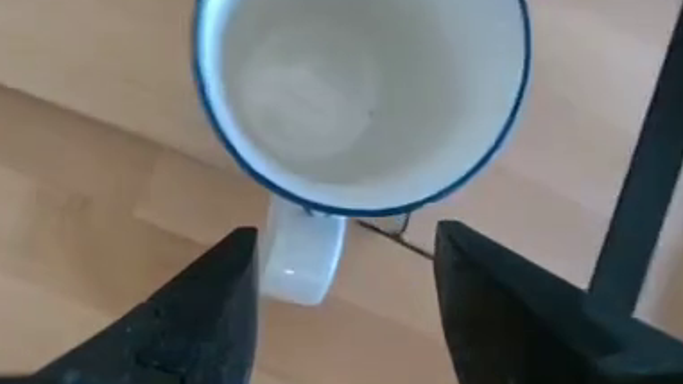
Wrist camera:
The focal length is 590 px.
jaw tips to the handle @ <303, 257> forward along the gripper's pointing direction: 3.6 centimeters
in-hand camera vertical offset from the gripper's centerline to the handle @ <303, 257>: down by 2.2 centimeters
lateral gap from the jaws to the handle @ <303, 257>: left by 0.8 centimeters
